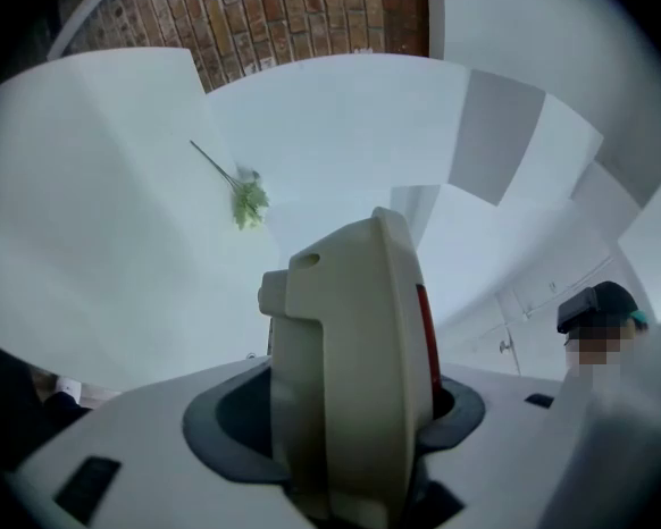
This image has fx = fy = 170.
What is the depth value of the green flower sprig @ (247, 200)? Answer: 41.6cm.
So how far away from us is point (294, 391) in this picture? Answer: 7.3cm.
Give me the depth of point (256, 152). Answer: 38.0cm.
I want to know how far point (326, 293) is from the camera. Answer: 7.6cm.
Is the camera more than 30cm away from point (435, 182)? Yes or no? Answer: Yes.
